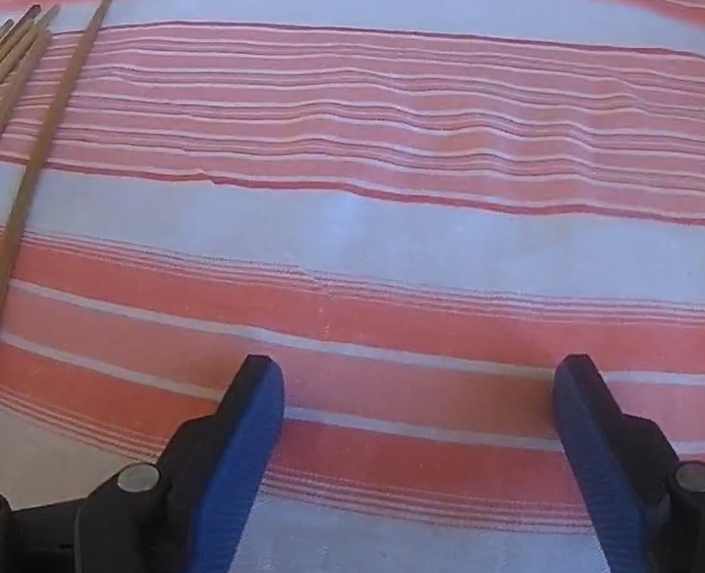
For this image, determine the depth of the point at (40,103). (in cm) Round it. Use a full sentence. The camera sees the point at (40,103) at a depth of 20 centimeters.
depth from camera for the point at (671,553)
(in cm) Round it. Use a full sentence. The point at (671,553) appears at a camera distance of 6 centimeters.
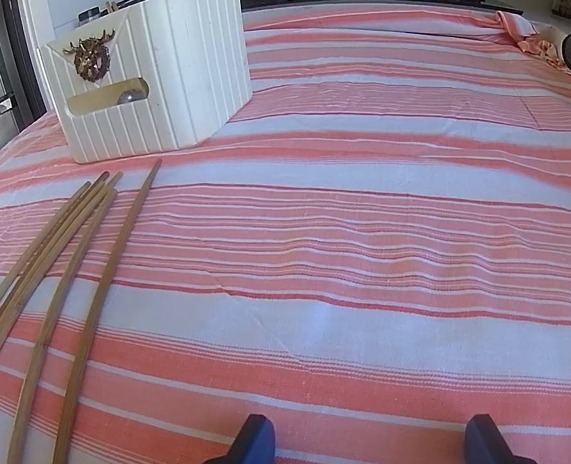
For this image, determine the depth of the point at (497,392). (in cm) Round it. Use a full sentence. The camera sees the point at (497,392) at a depth of 11 centimeters.
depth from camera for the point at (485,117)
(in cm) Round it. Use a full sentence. The point at (485,117) appears at a camera distance of 27 centimeters.
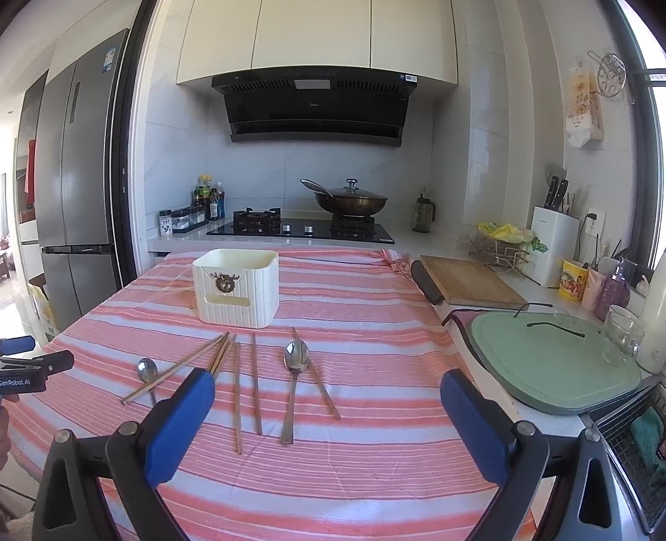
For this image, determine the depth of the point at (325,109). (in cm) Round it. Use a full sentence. The camera sees the point at (325,109) at a depth of 116 centimeters.
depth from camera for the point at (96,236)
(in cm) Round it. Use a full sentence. The point at (96,236) appears at a camera distance of 88 centimeters.
